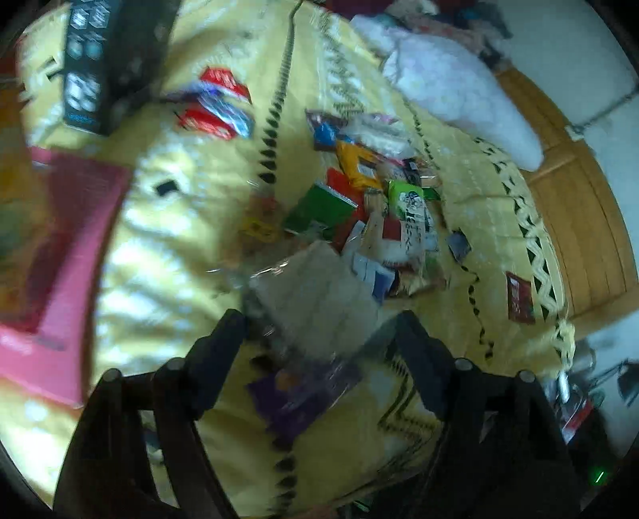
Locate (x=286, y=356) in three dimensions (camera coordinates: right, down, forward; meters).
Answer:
(-0.021, 0.072, 0.166)

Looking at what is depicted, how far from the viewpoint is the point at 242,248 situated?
18.2cm

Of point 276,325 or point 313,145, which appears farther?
point 313,145

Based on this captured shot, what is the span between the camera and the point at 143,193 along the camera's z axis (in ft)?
0.535

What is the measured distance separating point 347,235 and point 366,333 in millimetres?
95

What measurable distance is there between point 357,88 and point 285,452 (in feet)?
1.911

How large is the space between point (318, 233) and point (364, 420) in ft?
0.562

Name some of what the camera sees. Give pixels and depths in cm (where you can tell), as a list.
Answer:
- yellow blanket (167, 255): 16.0 cm
- wooden headboard (575, 223)
- purple packet (300, 395): 15.5 cm
- tan clear-wrapped pack (319, 291)

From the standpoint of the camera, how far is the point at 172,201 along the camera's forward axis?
0.572 feet

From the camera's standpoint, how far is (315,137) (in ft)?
0.956

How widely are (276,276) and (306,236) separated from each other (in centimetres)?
5.4

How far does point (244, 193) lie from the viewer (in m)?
0.211

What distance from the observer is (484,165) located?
565 millimetres

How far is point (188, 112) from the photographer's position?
19.9 cm

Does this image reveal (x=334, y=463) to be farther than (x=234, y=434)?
Yes

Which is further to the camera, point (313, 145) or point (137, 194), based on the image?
point (313, 145)

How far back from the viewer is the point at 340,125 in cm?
30.2

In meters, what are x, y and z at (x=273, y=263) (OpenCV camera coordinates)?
(-0.031, 0.006, 0.183)
